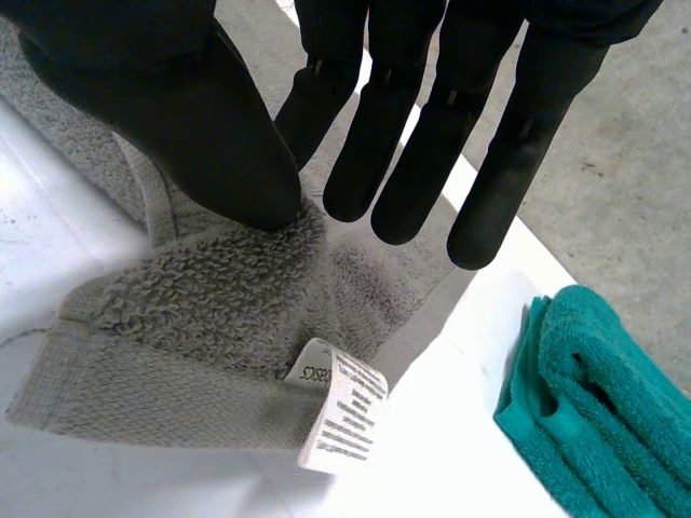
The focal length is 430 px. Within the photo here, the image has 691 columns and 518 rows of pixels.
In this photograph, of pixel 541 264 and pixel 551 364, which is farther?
pixel 541 264

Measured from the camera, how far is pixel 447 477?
0.194 m

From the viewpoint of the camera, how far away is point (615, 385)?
22.9cm

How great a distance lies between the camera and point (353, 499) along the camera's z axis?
0.515 ft

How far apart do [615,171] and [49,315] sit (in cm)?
60.1

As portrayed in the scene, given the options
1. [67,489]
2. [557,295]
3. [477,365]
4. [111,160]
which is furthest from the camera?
[557,295]

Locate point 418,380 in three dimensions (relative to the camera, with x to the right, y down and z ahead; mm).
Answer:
(40, 65, 222)

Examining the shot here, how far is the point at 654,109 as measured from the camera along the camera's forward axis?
0.491 m

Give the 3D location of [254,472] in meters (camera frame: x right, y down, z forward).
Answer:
(-0.029, 0.072, 0.140)

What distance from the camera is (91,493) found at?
0.110 m

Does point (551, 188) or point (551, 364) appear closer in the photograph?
point (551, 364)

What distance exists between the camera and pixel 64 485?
0.107 m

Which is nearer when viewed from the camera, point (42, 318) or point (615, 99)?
point (42, 318)

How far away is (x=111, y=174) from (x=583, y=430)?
263 mm

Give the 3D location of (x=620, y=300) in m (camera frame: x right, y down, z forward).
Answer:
(0.375, 0.061, 0.569)

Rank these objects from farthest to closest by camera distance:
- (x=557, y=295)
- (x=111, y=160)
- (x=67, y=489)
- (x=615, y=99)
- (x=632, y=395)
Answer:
(x=615, y=99) → (x=557, y=295) → (x=632, y=395) → (x=111, y=160) → (x=67, y=489)

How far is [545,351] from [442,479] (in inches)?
4.11

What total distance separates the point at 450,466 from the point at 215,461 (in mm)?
117

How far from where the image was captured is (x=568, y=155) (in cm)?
54.7

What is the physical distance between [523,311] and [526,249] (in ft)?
0.530

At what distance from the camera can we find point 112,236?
160 mm

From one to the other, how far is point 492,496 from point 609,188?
18.55 inches

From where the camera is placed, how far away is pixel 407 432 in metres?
0.195
